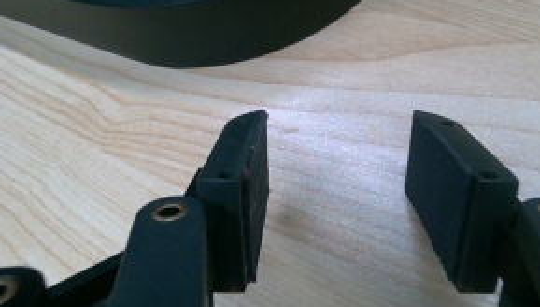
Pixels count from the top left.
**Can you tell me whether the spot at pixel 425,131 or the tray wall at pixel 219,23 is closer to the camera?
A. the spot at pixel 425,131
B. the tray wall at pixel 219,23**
A.

